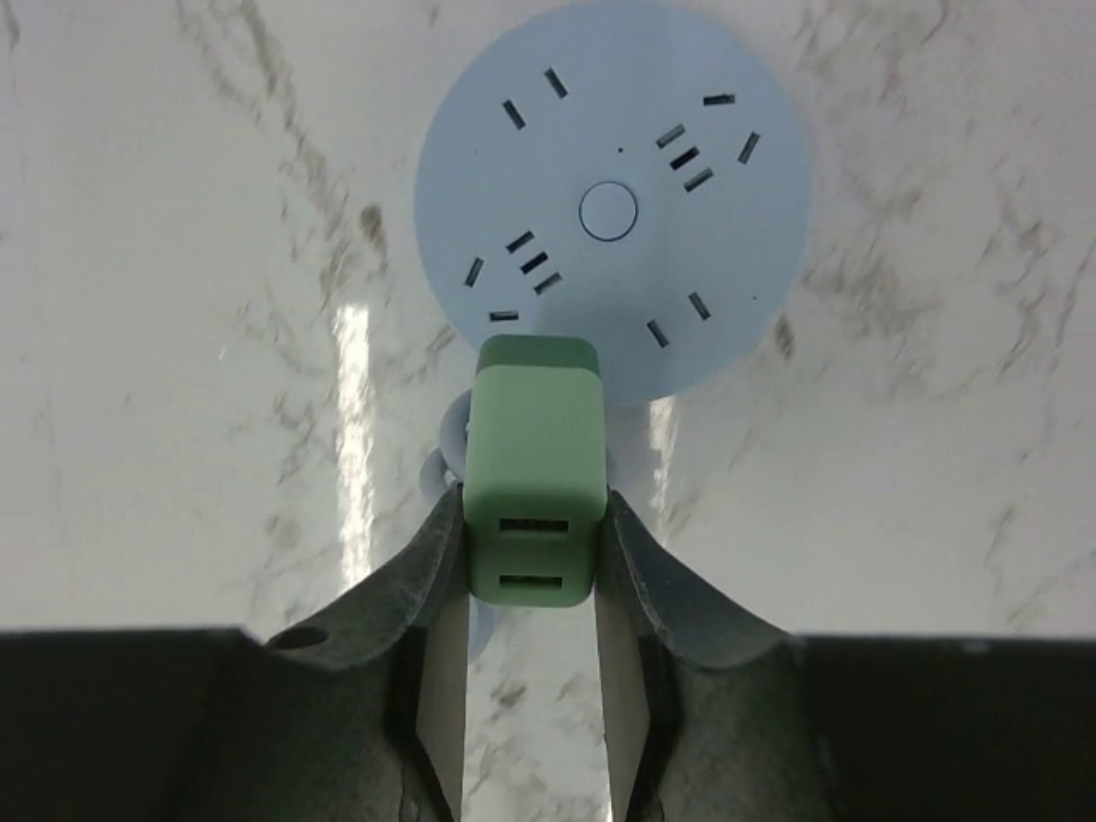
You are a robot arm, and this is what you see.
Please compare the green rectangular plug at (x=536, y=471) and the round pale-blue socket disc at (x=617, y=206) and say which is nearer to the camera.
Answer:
green rectangular plug
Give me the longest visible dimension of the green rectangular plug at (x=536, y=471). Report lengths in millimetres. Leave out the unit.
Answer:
58
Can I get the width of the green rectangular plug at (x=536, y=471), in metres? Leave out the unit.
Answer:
0.026
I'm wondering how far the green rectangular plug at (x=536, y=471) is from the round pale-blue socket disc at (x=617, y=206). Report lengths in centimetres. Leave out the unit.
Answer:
9.1
